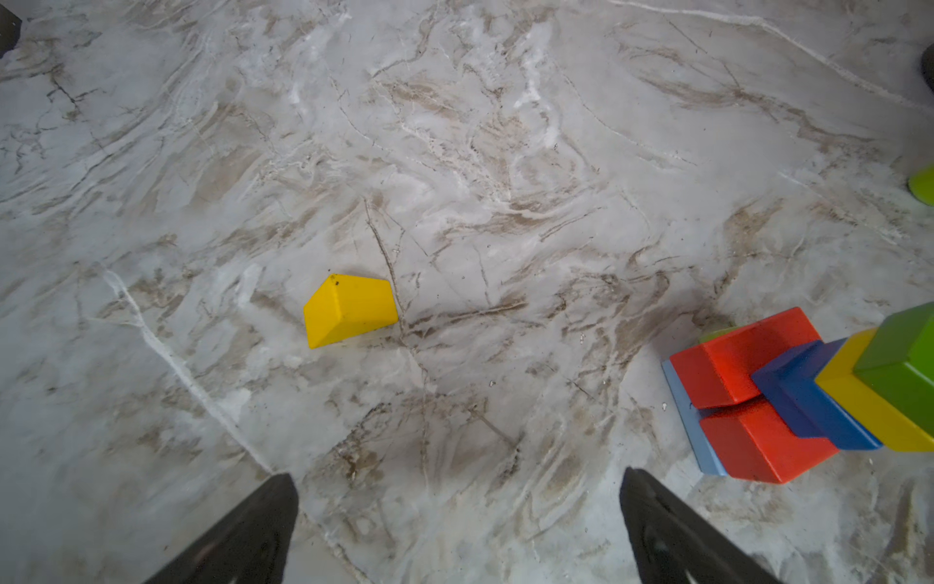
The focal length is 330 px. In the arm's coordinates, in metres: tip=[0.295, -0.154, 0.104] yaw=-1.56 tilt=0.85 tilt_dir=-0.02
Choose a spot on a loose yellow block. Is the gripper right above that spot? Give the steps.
Loose yellow block: pixel (349, 309)
Going straight down, the gripper lands at: (454, 474)
Offset right in the image ≈ -0.061 m
Offset up in the image ≈ 0.083 m
Image right, in the arm's axes = (cos(yaw), sin(yaw)) = (cos(-1.56), sin(-1.56)) = (0.011, -1.000)
Image up, in the arm's axes = (-sin(yaw), cos(yaw)) = (1.000, 0.011)
Move = offset right · image right + offset up · image up = -0.061 · (0.011, -1.000) + 0.083 · (1.000, 0.011) = (0.082, 0.062) m
New position = tip + move = (0.295, -0.154) + (0.082, 0.062) = (0.377, -0.092) m
Distance to move = √(0.082² + 0.062²) = 0.103 m
Lined up (within 0.02 m)? 0.103 ≥ 0.02, so no
